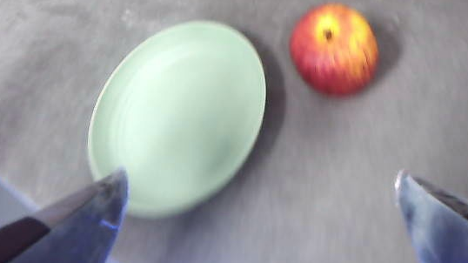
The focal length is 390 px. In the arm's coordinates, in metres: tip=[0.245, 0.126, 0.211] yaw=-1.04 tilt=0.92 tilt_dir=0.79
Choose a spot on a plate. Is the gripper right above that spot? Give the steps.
Plate: at (177, 115)
Where the gripper would land: (346, 262)
Gap right in the picture ≈ -0.163 m
Gap up in the picture ≈ 0.151 m
Picture right, in the arm's axes = (cos(yaw), sin(yaw)) = (cos(-1.04), sin(-1.04)) = (0.506, -0.862)
Picture up, in the arm's axes = (-sin(yaw), cos(yaw)) = (0.862, 0.506)
Move = gap right · picture right + gap up · picture up = -0.163 · (0.506, -0.862) + 0.151 · (0.862, 0.506) = (0.048, 0.217) m
Goal = tip + move = (0.245, 0.126) + (0.048, 0.217) = (0.293, 0.343) m
Length of the move = √(0.048² + 0.217²) = 0.222 m
Lined up (within 0.02 m)? 0.222 ≥ 0.02, so no
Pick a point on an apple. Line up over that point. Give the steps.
Apple: at (332, 45)
Where the gripper would land: (346, 262)
Gap right in the picture ≈ 0.014 m, ignoring height (the point only appears left of the landing spot because of the viewpoint)
Gap up in the picture ≈ 0.152 m
Picture right, in the arm's axes = (cos(yaw), sin(yaw)) = (cos(-1.04), sin(-1.04)) = (0.506, -0.862)
Picture up, in the arm's axes = (-sin(yaw), cos(yaw)) = (0.862, 0.506)
Move = gap right · picture right + gap up · picture up = 0.014 · (0.506, -0.862) + 0.152 · (0.862, 0.506) = (0.138, 0.065) m
Goal = tip + move = (0.245, 0.126) + (0.138, 0.065) = (0.383, 0.191) m
Length of the move = √(0.138² + 0.065²) = 0.153 m
Already lined up (within 0.02 m)? 0.153 ≥ 0.02, so no
